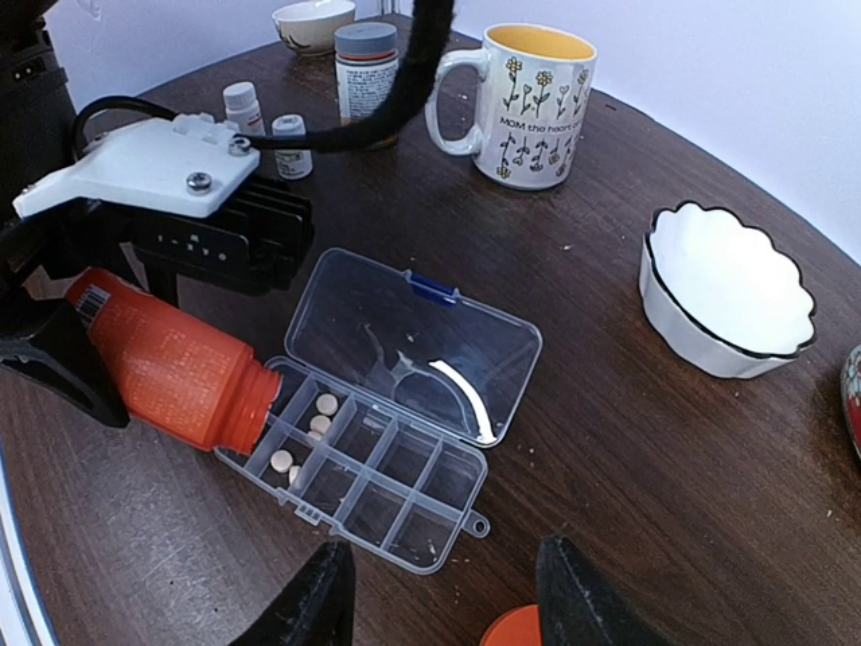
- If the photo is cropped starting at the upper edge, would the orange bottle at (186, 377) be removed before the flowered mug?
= no
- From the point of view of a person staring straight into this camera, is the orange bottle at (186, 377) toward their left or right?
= right
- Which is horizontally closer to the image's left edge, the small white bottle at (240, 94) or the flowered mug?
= the small white bottle
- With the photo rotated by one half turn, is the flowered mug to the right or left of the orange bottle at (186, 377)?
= left
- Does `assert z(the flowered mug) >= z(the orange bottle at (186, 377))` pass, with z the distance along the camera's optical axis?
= yes
